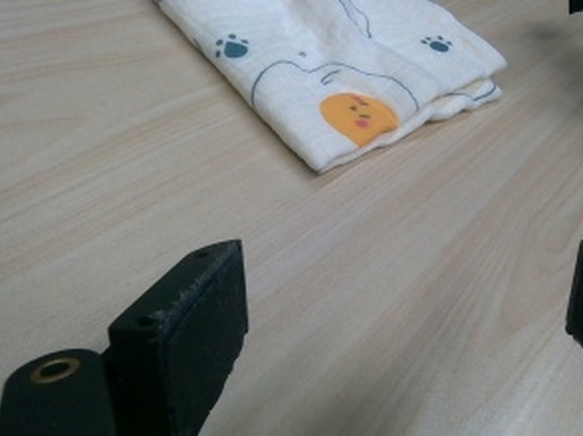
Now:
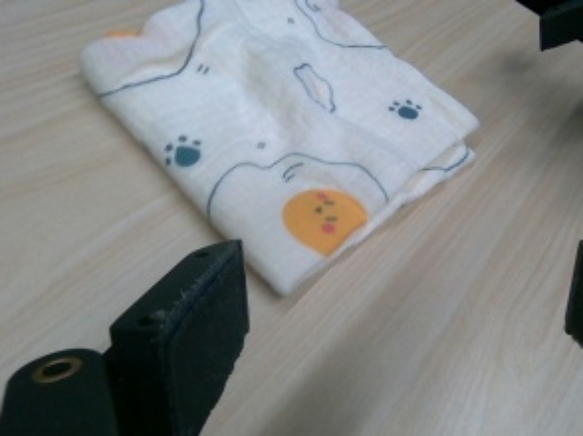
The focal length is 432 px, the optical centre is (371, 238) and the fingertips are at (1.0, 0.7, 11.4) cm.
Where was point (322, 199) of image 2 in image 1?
[357, 100]
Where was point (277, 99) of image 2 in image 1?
[319, 18]
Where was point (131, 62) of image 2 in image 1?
out of view
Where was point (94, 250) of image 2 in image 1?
[147, 118]
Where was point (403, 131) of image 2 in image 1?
[434, 60]
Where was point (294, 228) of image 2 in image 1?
[330, 119]
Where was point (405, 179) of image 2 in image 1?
[435, 94]
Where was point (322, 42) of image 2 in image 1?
out of view
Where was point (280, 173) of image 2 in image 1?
[319, 77]
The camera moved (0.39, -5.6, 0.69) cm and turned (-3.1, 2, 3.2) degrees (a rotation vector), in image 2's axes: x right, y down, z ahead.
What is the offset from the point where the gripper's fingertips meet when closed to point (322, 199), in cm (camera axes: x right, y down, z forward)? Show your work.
Same point in image 1: (357, 100)
Lens distortion: small
With the camera's turn undone = (357, 100) rotated by (3.1, -2, -3.2) degrees = (333, 75)
Parallax in y = 75 - 199 = -124 px
Pixels from centre = 75 - 238 = -163 px
Depth = (focal length * move down - pixels from centre * move ahead) / parallax = (432 * (-5.6) - (-163) * 0.69) / (-124) = (-2419.2 - (-112.47)) / (-124) = -2306.73 / (-124) = 18.6 cm
Right of the camera = (x - centre x) * depth / focal length = (322 - 371) * 18.6 / 432 = -2.1 cm
Down from the camera = (y - centre y) * depth / focal length = (199 - 238) * 18.6 / 432 = -1.7 cm
From the fingertips = (right, down, depth) - fingertips = (-2.1, -1.7, 18.6) - (1.0, 0.7, 11.4) = (-3.1, -2.4, 7.2) cm
Would closing now pinch that exact spot? no
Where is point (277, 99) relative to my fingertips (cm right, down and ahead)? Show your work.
Same point in image 1: (319, 18)
Lens distortion: small
With the camera's turn undone = (319, 18) rotated by (3.1, -2, -3.2) degrees = (289, -10)
Parallax in y = -10 - 99 = -109 px
Pixels from centre = -10 - 238 = -248 px
Depth = (focal length * move down - pixels from centre * move ahead) / parallax = (432 * (-5.6) - (-248) * 0.69) / (-109) = (-2419.2 - (-171.12)) / (-109) = -2248.08 / (-109) = 20.6 cm
Right of the camera = (x - centre x) * depth / focal length = (277 - 371) * 20.6 / 432 = -4.5 cm
Down from the camera = (y - centre y) * depth / focal length = (99 - 238) * 20.6 / 432 = -6.6 cm
From the fingertips = (right, down, depth) - fingertips = (-4.5, -6.6, 20.6) - (1.0, 0.7, 11.4) = (-5.5, -7.3, 9.2) cm
Would closing now pinch that exact spot? no
